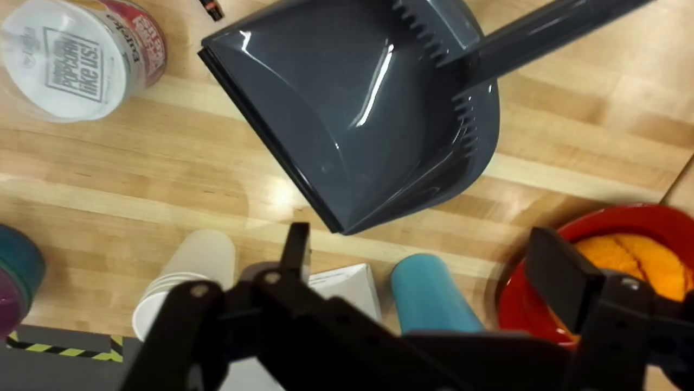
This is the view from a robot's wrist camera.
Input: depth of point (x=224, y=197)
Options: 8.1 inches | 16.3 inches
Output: 16.3 inches
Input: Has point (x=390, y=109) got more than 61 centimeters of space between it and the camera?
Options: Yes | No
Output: No
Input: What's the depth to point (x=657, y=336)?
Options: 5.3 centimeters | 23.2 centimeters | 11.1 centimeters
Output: 11.1 centimeters
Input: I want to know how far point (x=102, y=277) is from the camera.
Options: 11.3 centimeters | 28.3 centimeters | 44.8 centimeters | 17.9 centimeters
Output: 44.8 centimeters
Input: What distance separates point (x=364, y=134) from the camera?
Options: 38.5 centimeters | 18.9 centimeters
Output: 38.5 centimeters
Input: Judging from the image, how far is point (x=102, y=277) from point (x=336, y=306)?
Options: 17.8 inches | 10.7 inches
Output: 17.8 inches
